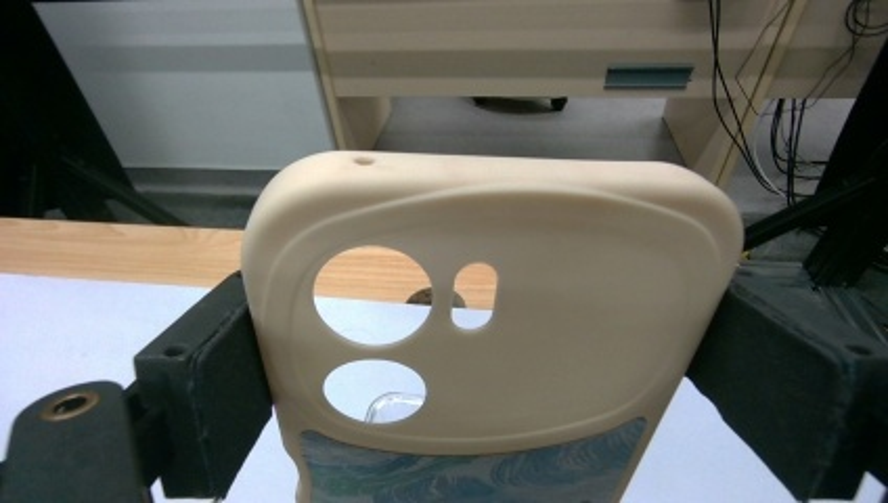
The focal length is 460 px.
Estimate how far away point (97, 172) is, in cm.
132.6
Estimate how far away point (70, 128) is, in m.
1.252
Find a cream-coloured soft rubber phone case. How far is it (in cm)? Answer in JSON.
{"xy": [606, 237], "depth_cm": 6.7}
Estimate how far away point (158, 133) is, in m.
1.537
